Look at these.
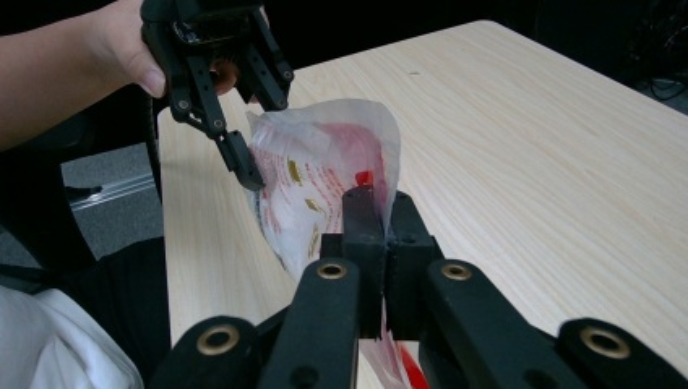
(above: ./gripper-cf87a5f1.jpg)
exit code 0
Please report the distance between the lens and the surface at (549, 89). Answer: Approx. 47.0 centimeters.
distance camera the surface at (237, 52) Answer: Approx. 24.0 centimeters.
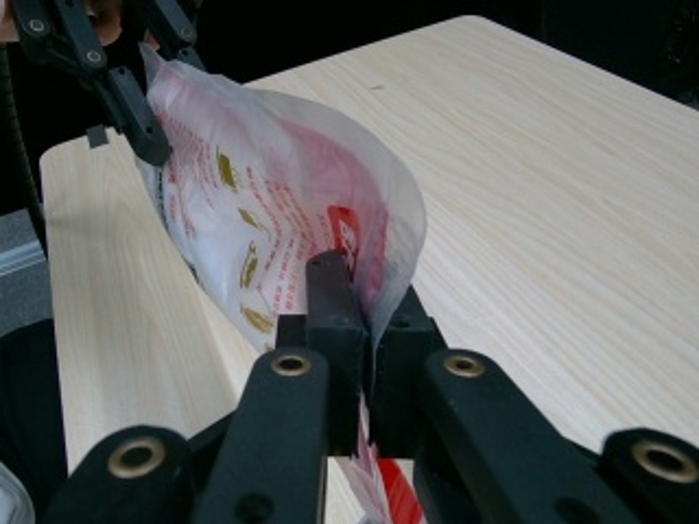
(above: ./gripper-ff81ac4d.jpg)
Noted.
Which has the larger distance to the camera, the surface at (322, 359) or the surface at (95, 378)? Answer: The surface at (95, 378).
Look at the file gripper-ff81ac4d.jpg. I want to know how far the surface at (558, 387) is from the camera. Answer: Approx. 28.9 centimeters.
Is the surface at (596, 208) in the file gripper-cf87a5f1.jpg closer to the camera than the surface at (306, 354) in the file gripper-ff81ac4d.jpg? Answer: No.
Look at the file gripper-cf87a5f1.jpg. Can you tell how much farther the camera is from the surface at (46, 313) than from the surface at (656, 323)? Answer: Approx. 6.9 centimeters.
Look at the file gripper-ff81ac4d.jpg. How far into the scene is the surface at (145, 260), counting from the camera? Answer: Approx. 37.7 centimeters.
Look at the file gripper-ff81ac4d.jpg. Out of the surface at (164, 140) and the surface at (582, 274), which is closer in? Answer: The surface at (164, 140).
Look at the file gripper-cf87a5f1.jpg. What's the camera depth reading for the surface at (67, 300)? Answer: Approx. 35.4 centimeters.
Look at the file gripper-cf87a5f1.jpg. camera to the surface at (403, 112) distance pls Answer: Approx. 46.5 centimeters.
